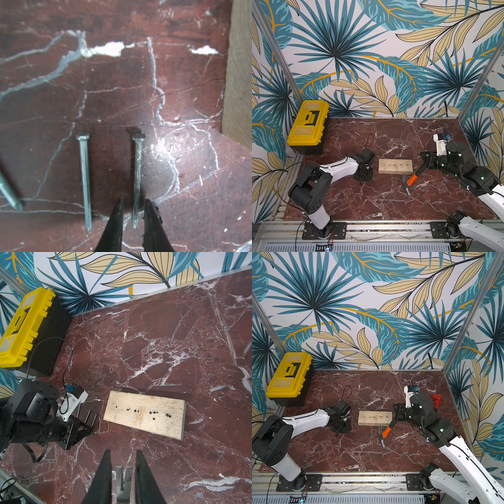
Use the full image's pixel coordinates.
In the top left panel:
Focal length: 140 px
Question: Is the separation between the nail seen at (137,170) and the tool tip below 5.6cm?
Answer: Yes

